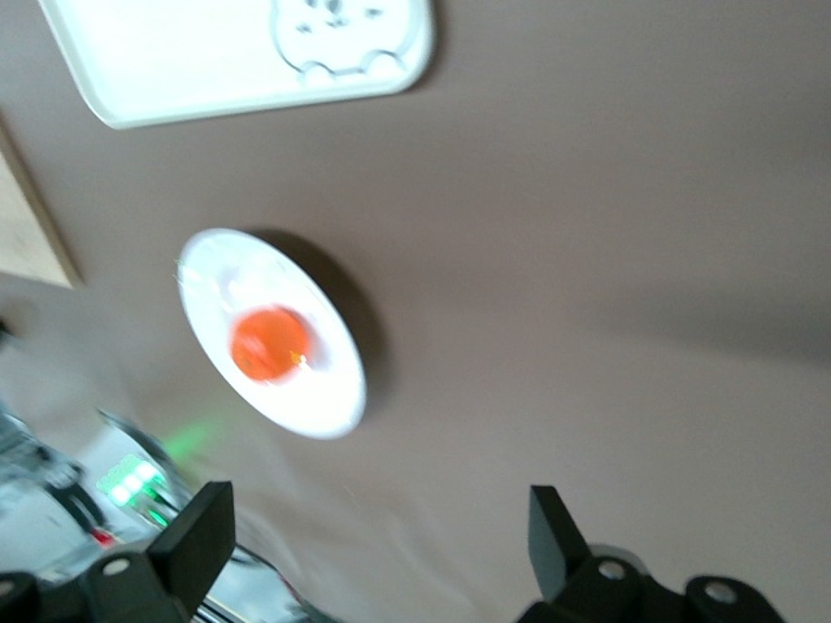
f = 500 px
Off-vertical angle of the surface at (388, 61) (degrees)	90
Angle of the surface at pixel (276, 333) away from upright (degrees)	15
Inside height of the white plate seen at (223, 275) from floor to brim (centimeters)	1.9
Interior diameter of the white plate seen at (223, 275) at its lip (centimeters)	21.2
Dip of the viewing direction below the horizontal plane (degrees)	46
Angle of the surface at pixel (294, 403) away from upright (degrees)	72
